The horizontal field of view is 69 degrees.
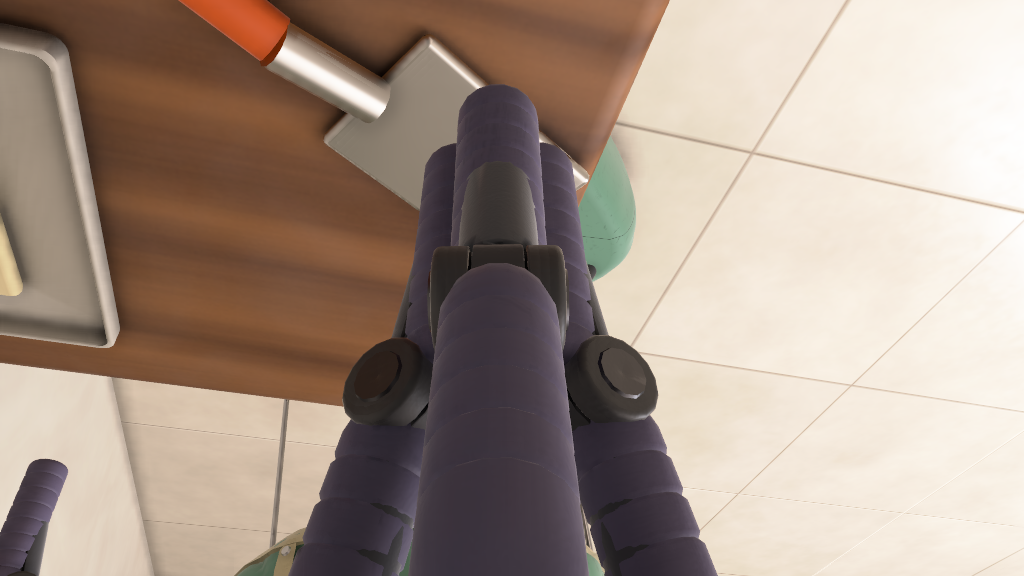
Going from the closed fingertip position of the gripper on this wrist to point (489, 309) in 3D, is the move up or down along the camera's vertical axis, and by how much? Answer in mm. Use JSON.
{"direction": "down", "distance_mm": 20}

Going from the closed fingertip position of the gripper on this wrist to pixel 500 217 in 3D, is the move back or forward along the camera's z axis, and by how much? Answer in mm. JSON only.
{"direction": "back", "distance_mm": 32}

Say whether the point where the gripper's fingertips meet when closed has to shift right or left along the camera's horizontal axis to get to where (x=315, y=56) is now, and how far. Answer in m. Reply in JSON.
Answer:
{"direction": "left", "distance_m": 0.058}

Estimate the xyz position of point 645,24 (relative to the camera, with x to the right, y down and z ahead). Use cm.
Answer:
(4.4, -8.7, 24.8)

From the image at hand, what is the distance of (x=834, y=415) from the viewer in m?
1.93

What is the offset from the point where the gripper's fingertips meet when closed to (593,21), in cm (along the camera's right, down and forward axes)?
(2.9, -6.9, 11.4)

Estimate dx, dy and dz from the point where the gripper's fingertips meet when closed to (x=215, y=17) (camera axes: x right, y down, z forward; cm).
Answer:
(-8.4, -6.1, 8.8)

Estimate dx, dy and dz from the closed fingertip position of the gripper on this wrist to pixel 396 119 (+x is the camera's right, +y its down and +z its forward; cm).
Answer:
(-3.8, -4.2, 13.3)

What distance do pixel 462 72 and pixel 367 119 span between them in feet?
0.12

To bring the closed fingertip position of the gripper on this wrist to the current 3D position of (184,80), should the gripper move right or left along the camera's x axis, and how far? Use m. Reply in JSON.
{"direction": "left", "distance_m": 0.111}

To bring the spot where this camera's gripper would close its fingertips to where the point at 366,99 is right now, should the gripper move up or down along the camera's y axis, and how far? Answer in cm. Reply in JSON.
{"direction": "up", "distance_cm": 4.4}

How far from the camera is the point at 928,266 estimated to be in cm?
151.8

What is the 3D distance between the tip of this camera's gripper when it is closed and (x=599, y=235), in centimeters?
104.1

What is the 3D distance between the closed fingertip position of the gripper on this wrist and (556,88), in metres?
0.14

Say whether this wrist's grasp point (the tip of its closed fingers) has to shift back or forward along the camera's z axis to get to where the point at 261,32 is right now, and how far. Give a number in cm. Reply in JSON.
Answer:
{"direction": "forward", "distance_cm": 9.2}

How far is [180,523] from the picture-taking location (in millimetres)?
2332

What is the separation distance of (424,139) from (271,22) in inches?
2.64

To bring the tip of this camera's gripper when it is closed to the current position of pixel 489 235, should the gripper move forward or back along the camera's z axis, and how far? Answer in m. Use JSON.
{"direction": "back", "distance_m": 0.036}

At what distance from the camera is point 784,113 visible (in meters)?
1.24

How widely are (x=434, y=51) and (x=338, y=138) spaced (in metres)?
0.05
